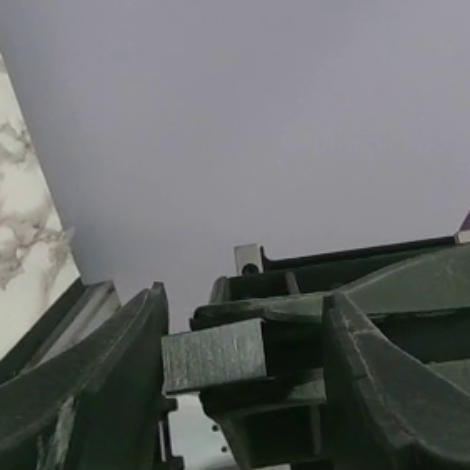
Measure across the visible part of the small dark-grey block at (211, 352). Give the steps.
Actual size ≈ 1.1 cm
Edge pixels: (207, 329), (218, 383)
Size in the image = √((218 − 207)² + (383 − 329)²) = 55 px
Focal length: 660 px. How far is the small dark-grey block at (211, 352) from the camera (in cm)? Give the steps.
Distance from the camera = focal length × actual size / size in the image = 660 × 1.1 / 55 = 13.2 cm
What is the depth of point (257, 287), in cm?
21.3
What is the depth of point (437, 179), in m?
0.753
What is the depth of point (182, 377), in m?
0.136
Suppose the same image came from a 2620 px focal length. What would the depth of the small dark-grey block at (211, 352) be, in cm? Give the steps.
Distance from the camera = focal length × actual size / size in the image = 2620 × 1.1 / 55 = 52.4 cm
